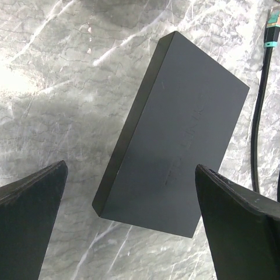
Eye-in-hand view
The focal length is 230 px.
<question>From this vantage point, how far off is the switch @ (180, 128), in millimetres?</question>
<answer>About 194 mm</answer>
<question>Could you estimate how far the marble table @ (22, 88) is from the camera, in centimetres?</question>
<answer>About 16.1 cm</answer>
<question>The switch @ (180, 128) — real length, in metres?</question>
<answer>About 0.157 m</answer>
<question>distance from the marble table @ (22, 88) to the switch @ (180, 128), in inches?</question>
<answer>About 4.9 in</answer>
